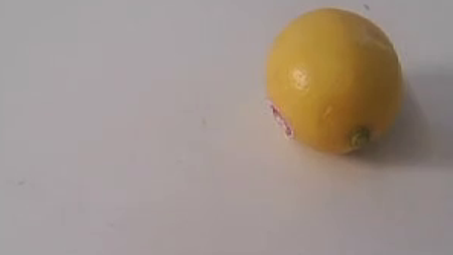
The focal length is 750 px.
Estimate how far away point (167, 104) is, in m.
0.355
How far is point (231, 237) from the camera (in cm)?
29.0
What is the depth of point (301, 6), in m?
0.408
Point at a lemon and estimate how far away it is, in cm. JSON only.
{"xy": [336, 81], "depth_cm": 28.7}
